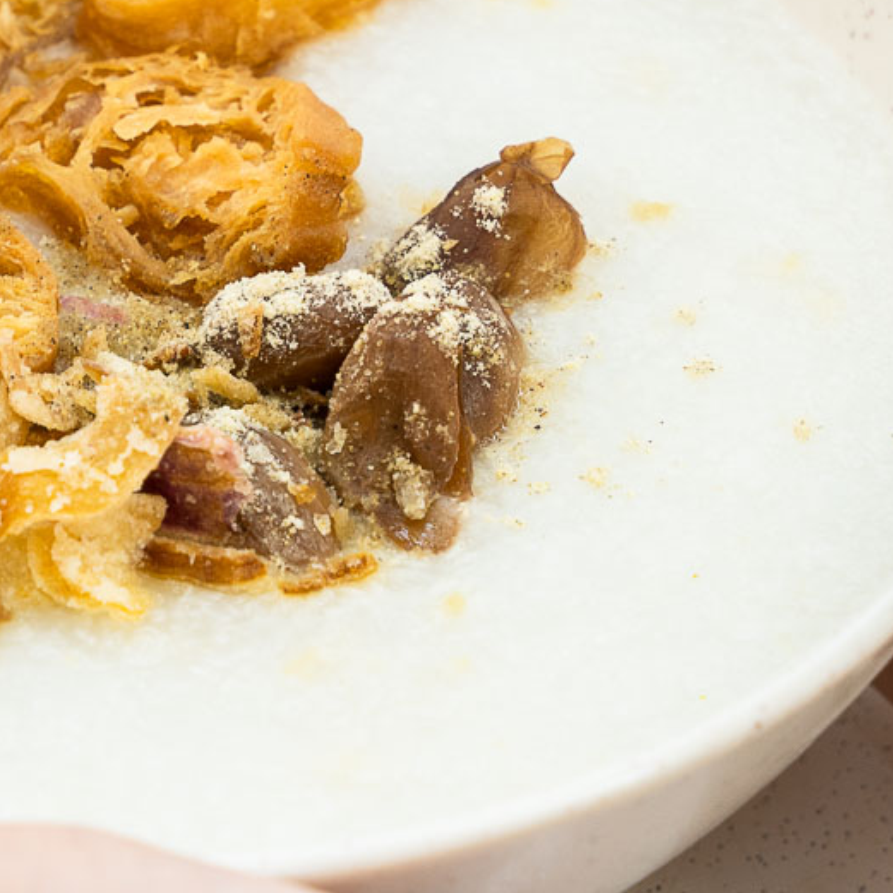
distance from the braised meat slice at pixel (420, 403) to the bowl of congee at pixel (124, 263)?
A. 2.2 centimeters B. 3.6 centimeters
B
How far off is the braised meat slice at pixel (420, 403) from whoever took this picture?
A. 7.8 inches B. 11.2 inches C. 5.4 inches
B
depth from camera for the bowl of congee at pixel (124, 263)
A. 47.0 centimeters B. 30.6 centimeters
B
